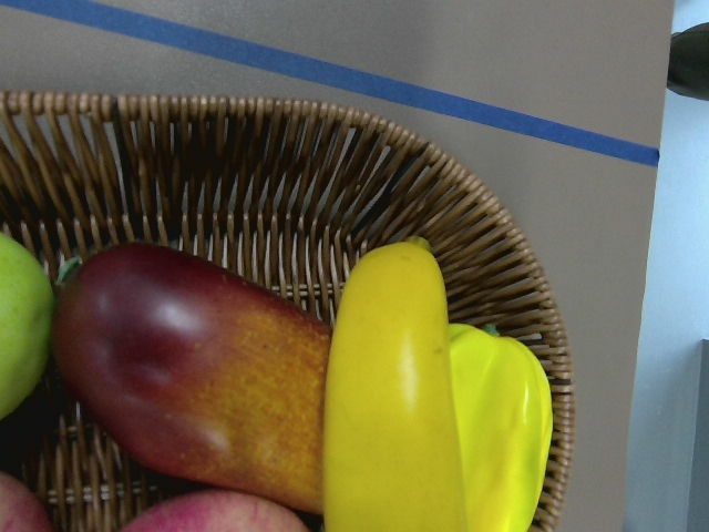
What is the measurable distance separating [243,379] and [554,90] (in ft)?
0.671

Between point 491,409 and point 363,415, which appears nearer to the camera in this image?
point 363,415

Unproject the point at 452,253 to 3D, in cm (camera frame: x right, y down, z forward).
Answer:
(3.9, -0.4, 20.5)

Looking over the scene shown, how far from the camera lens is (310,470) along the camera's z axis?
14.8cm

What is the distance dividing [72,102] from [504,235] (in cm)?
15.2

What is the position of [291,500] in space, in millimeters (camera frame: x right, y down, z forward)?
(-18, 69, 149)

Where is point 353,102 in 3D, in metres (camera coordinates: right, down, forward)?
(0.000, -0.070, 0.221)

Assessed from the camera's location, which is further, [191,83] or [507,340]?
[191,83]

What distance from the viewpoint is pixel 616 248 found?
262 mm

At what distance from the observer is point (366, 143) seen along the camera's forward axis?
0.180 meters

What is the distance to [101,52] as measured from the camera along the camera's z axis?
19.3 centimetres

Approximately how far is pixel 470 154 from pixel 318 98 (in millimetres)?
75

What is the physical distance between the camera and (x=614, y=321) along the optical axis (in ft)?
0.859

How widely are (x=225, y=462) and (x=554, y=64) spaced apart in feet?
0.756

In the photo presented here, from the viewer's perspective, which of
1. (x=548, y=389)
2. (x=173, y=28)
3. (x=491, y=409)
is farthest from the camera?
(x=173, y=28)

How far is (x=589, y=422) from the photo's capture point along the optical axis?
258mm

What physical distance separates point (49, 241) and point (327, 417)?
4.64 inches

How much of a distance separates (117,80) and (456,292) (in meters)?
0.156

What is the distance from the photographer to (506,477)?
158 millimetres

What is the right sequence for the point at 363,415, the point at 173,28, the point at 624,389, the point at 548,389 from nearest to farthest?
the point at 363,415 → the point at 548,389 → the point at 173,28 → the point at 624,389

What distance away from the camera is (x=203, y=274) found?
0.502ft

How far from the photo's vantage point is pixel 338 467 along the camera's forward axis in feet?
0.445

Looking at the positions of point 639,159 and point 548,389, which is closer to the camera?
point 548,389
